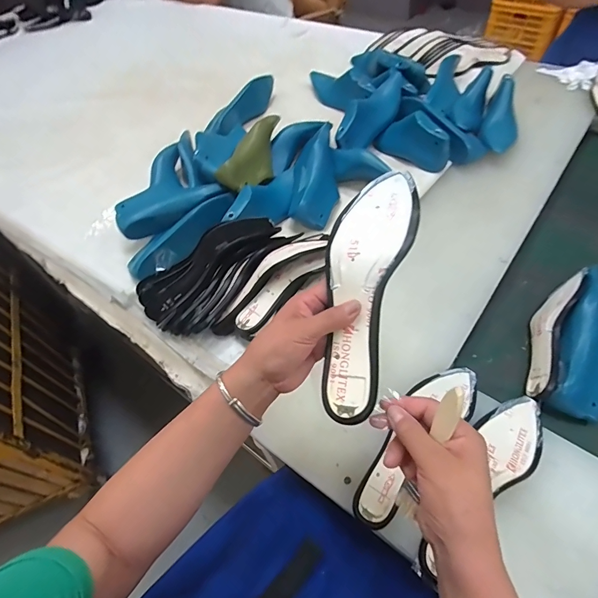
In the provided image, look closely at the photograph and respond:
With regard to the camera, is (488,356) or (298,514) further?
(488,356)

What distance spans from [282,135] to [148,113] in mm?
556

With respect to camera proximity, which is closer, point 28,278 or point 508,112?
point 508,112

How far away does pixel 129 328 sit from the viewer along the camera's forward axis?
2.352ft

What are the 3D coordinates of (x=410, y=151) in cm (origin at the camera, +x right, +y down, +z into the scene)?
(26.2, -34.6, 88.7)

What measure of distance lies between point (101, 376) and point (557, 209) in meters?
1.730

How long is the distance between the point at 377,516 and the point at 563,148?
94.7cm

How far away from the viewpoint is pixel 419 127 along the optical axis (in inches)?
32.90

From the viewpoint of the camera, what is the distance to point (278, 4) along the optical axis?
2.054 m

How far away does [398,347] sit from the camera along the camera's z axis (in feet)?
1.954

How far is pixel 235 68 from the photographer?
127.0 centimetres

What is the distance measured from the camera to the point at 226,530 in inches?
18.71

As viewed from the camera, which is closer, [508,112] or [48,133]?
[508,112]

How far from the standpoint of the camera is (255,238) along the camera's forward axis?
0.698m

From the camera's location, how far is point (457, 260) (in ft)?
2.211

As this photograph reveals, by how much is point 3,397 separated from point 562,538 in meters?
1.146

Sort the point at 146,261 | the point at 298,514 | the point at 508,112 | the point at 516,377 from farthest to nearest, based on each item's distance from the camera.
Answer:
the point at 508,112 > the point at 146,261 > the point at 516,377 > the point at 298,514

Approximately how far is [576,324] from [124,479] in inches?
26.10

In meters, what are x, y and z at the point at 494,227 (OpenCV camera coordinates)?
(0.403, -0.147, 0.775)

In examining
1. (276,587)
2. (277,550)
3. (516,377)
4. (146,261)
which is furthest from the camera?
(146,261)

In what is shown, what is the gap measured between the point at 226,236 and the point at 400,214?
0.411 metres

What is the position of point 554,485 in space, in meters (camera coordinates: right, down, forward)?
(0.355, 0.259, 0.522)

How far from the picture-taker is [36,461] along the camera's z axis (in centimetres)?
96.1
